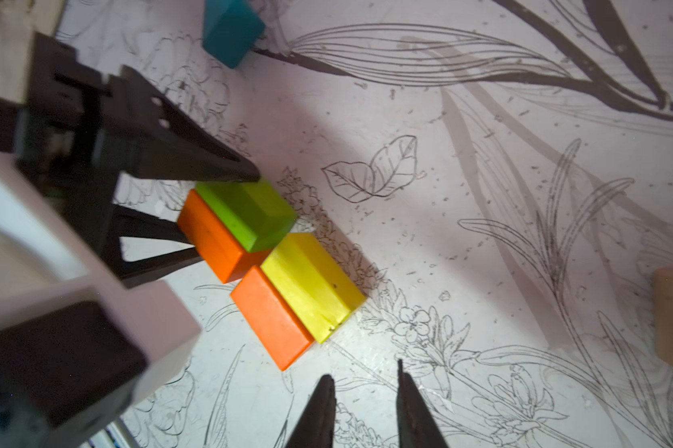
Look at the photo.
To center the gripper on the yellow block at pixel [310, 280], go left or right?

left

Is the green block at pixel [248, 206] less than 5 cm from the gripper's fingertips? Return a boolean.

false

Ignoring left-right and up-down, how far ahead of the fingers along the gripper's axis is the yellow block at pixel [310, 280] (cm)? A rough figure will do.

7

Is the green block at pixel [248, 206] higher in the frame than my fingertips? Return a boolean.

true

